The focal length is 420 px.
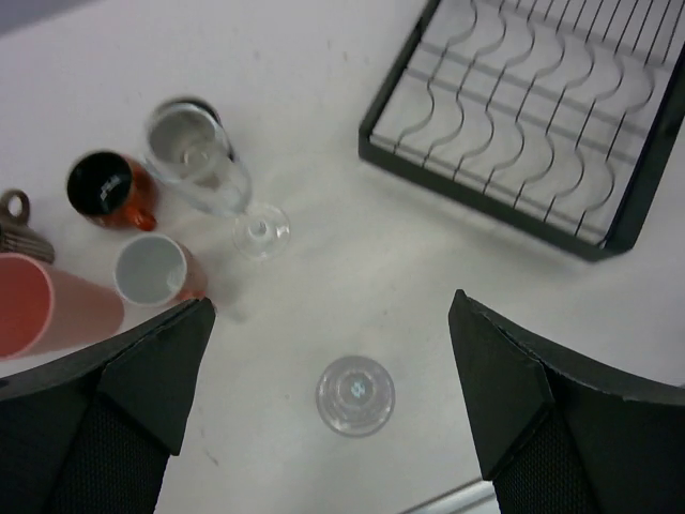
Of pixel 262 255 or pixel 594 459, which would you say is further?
pixel 262 255

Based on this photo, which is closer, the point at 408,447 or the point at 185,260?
the point at 185,260

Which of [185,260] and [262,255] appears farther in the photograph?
[262,255]

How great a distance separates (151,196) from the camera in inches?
18.03

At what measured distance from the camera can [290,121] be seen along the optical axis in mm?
491

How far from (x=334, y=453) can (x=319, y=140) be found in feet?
1.12

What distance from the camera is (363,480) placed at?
1.375 ft

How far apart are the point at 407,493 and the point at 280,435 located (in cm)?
14.0

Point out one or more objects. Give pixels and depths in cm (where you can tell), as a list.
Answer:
- clear glass (355,395)
- stemmed glass (214,177)
- rack (535,139): 45.4 cm
- orange mug (107,190): 46.1 cm

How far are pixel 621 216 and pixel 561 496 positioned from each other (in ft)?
1.41

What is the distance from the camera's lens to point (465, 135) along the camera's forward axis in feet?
1.50

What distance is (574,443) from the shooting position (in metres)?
0.08

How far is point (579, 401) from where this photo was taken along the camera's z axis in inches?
2.94

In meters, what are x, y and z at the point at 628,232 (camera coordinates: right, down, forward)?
(0.270, -0.026, 0.399)

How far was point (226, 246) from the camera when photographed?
466mm

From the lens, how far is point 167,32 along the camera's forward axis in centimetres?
51.8

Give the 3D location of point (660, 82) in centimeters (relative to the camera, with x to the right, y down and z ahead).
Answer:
(35.1, -19.9, 46.4)

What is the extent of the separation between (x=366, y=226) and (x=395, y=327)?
0.376 ft
